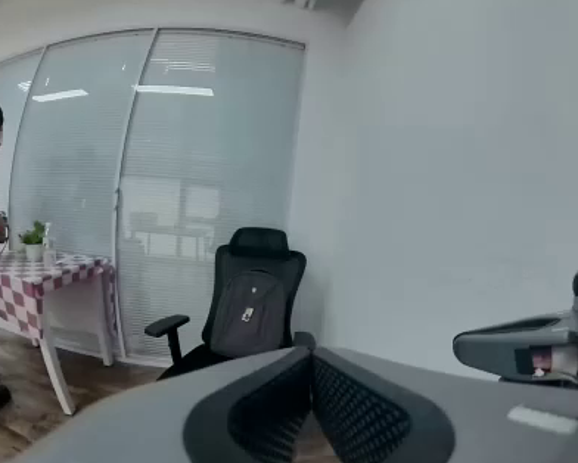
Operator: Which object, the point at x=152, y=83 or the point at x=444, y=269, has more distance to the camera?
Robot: The point at x=152, y=83
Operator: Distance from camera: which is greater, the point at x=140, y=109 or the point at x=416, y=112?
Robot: The point at x=140, y=109
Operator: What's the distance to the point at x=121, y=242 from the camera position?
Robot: Approx. 1.28 metres
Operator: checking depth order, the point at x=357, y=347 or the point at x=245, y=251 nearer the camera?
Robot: The point at x=357, y=347
